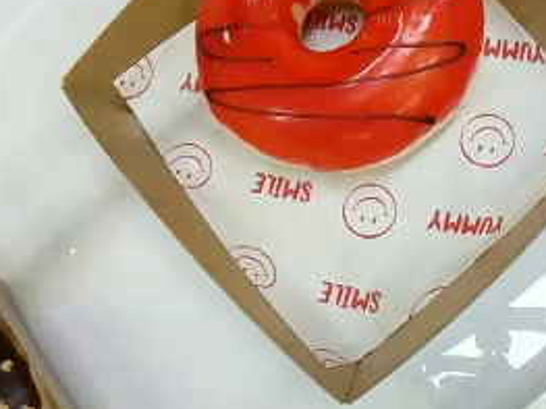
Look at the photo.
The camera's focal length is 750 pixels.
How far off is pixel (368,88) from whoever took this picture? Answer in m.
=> Its depth is about 0.213 m.
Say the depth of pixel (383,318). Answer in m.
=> Pixel (383,318) sits about 0.236 m away.
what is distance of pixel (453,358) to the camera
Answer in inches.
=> Its depth is about 9.0 in.
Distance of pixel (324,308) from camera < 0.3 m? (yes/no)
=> Yes
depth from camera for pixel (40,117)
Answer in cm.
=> 28.1 cm.
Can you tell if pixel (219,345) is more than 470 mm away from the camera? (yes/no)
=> No
